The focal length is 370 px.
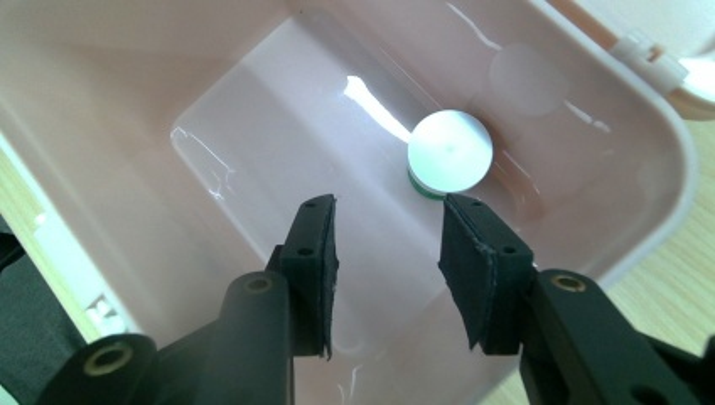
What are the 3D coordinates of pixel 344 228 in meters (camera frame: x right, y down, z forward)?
(-0.007, 0.017, 0.230)

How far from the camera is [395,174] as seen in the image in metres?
0.229

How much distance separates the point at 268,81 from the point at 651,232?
220 mm

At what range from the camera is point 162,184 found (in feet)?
0.669

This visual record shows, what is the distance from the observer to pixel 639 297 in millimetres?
208

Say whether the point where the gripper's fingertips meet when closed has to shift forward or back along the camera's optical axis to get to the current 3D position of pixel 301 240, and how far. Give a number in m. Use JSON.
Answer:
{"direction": "back", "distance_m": 0.031}

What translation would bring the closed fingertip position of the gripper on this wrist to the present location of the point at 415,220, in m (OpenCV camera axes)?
(0.027, 0.005, 0.113)

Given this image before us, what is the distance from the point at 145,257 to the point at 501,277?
0.126 m

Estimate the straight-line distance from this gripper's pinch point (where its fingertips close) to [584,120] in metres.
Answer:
0.080

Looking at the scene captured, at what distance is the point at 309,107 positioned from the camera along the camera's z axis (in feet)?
0.788

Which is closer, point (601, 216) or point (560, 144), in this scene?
point (601, 216)

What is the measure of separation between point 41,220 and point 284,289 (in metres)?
0.101

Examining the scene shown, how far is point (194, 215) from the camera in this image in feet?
0.701

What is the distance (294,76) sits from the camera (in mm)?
243

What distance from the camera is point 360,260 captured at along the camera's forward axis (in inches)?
8.93

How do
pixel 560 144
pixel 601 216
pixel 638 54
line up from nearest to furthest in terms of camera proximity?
pixel 638 54 → pixel 601 216 → pixel 560 144

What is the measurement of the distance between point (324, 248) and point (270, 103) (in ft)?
0.611

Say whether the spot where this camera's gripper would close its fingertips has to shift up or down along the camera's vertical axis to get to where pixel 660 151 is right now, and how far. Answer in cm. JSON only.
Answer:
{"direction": "up", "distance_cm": 2.1}

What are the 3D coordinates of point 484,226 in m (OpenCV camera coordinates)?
(0.030, 0.006, 0.085)

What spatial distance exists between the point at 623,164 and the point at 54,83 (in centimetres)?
23.4

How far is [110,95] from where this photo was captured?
19.6 cm

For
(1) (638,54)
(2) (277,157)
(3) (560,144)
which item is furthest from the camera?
(2) (277,157)

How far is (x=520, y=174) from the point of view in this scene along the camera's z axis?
8.36 inches

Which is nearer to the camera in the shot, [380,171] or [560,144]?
[560,144]

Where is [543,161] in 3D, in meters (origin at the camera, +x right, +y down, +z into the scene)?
(0.091, -0.020, 0.178)

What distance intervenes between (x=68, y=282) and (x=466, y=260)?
118 mm

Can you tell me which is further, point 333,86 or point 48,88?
point 333,86
